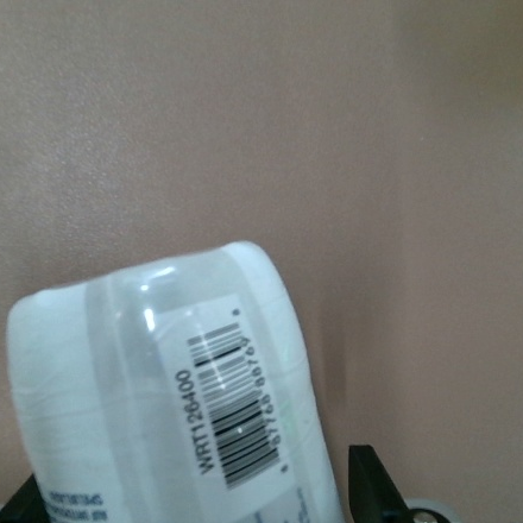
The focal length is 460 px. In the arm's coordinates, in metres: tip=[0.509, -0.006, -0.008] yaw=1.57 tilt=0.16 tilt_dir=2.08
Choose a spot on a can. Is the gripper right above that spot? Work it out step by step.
Can: pixel (171, 416)
Where the gripper would land: (213, 454)
Gap right in the image ≈ -0.014 m
Gap up in the image ≈ 0.031 m
Image right, in the arm's axes = (cos(yaw), sin(yaw)) = (cos(1.57), sin(1.57)) = (0.001, 1.000)
Image up, in the arm's axes = (-sin(yaw), cos(yaw)) = (-1.000, 0.001)
Move = gap right × image right + gap up × image up = -0.014 × (0.001, 1.000) + 0.031 × (-1.000, 0.001) = (-0.031, -0.014) m
New position = tip + move = (0.509, -0.006) + (-0.031, -0.014) = (0.478, -0.020) m
Distance to move = √((-0.031)² + (-0.014)²) = 0.034 m
Lined up (within 0.02 m)? 0.034 ≥ 0.02, so no
